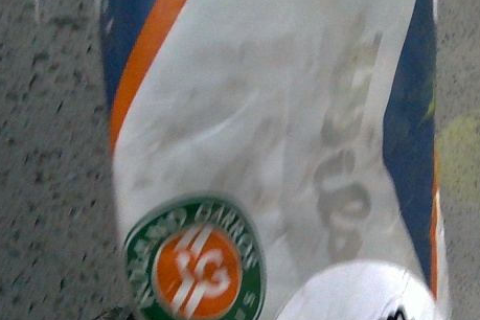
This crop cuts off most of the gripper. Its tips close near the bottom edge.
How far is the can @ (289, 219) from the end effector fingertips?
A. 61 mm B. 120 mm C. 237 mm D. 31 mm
D.
